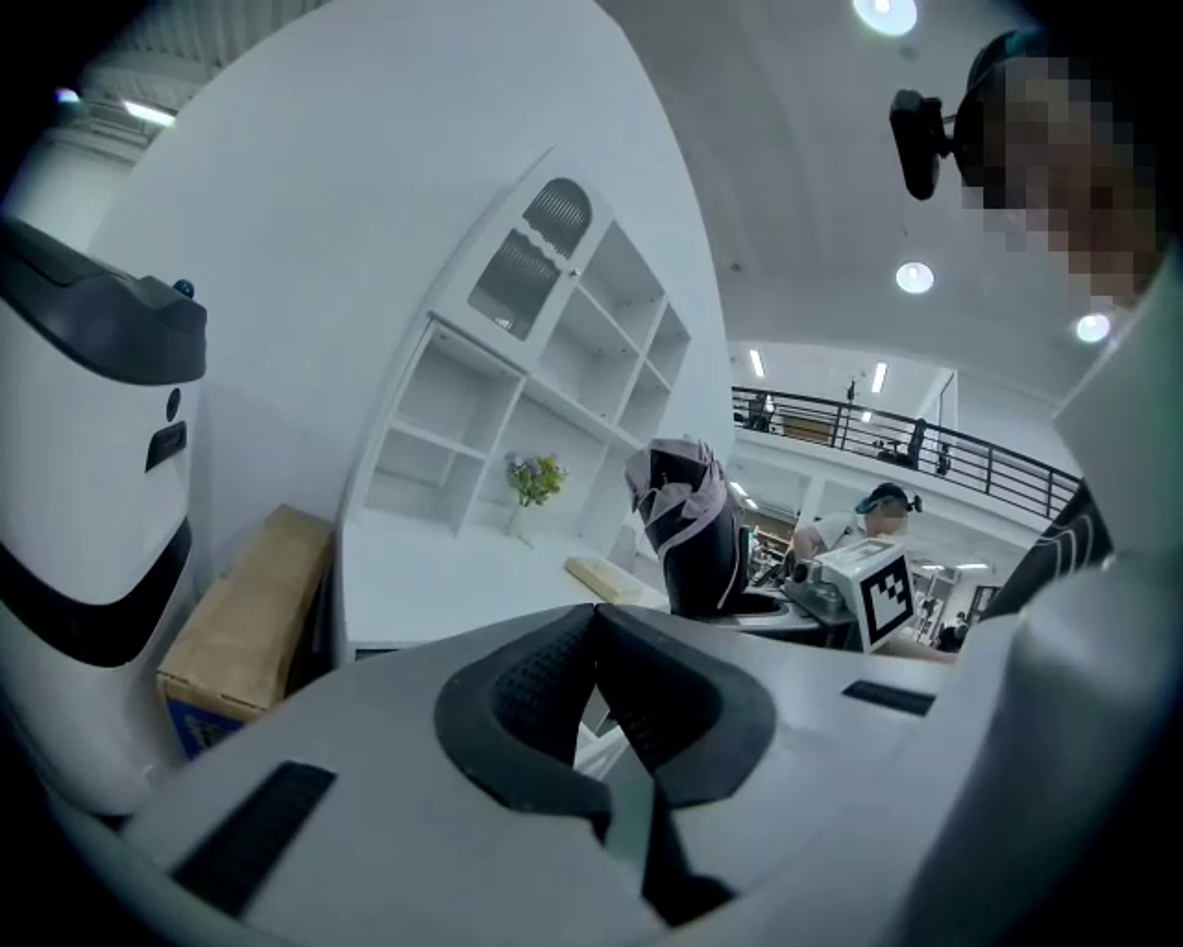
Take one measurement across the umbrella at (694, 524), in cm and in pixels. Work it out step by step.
True size ≈ 7.3 cm
Edges: (649, 541), (736, 509)
Size in the image = √((736 − 649)² + (541 − 509)²) = 93 px
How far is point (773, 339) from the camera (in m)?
4.694
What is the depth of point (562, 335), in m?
1.095
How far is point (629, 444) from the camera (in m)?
1.251
